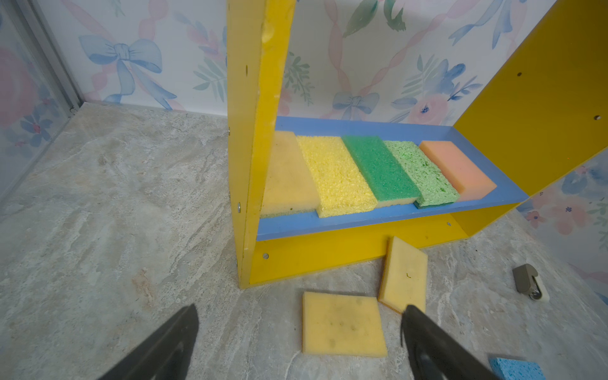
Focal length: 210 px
side offset from the gripper to the orange sponge near <465, 176>: 25 cm right
the yellow sponge near <345, 193> forward distance from tips along the tool axis: 16 cm
the yellow sponge near <345, 193> left or right of hand: Right
